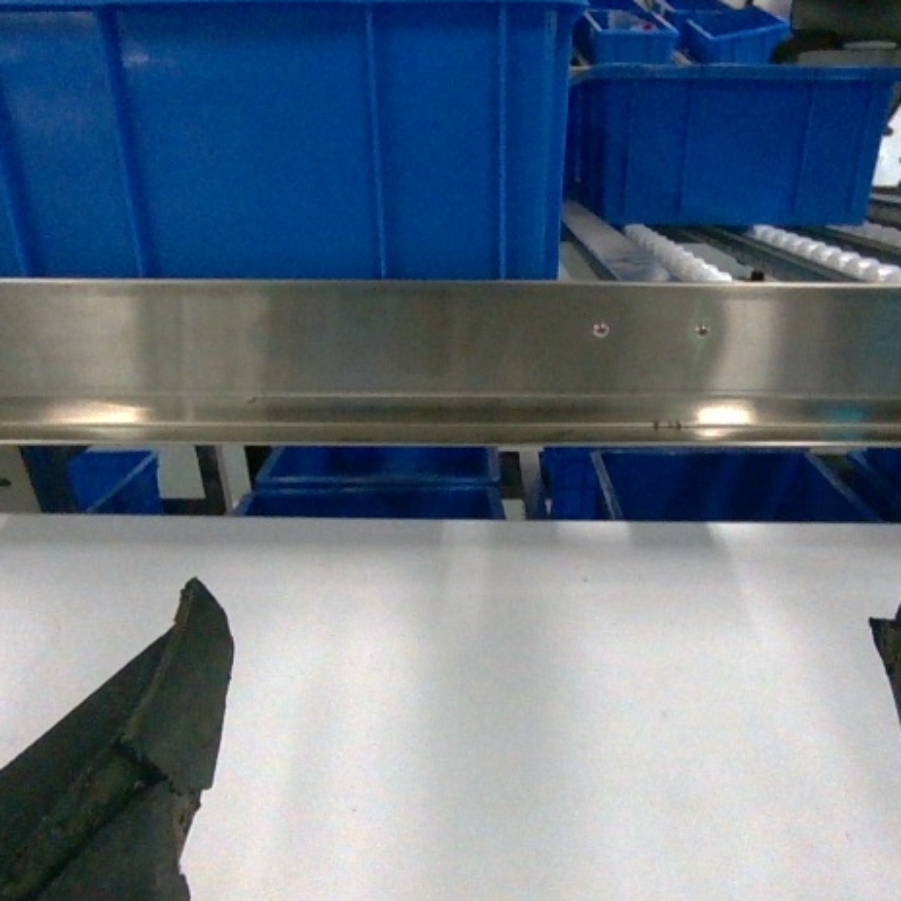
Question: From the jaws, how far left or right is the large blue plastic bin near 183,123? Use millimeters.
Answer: My estimate is 169 mm to the left.

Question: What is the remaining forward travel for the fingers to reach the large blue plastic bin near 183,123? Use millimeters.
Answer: Estimated 369 mm.

